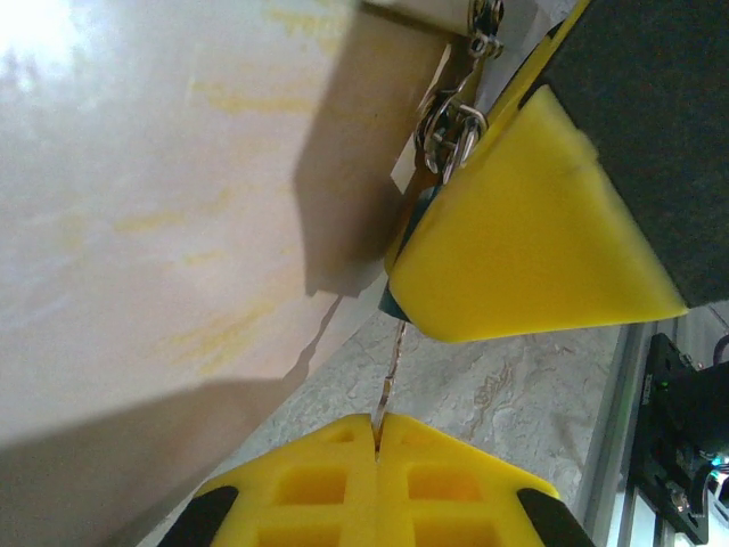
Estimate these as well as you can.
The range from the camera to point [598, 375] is thirty-six centimetres.
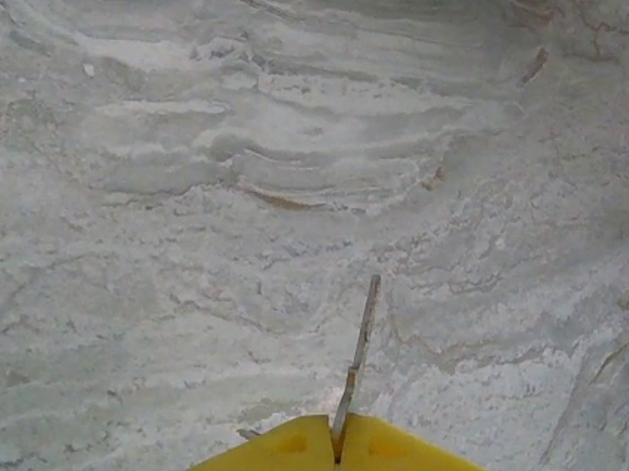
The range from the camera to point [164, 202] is fourteen centimetres.
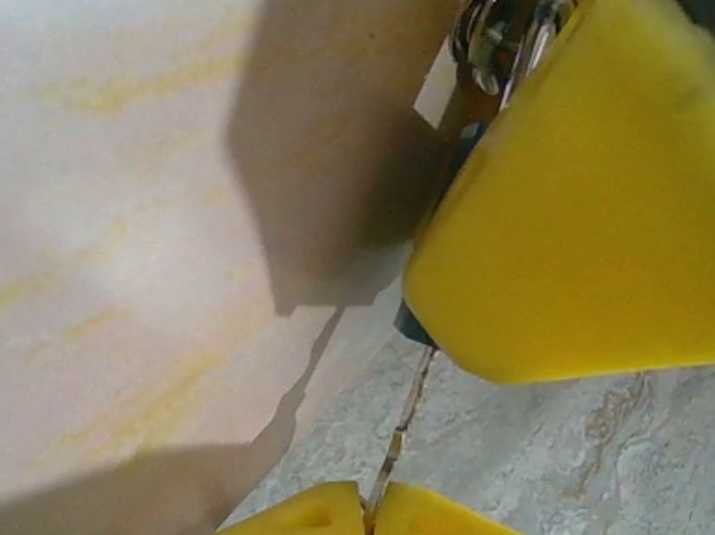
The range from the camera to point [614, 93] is six centimetres.
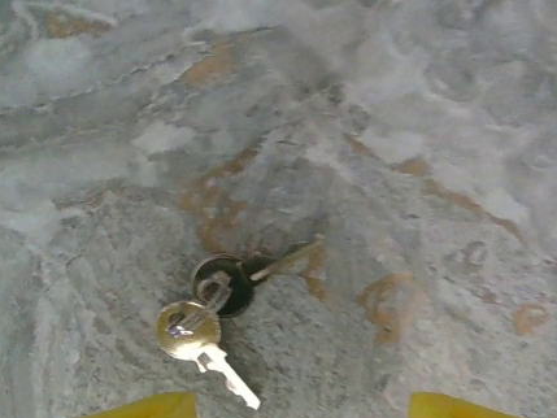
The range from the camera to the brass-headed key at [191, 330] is eleven centimetres.
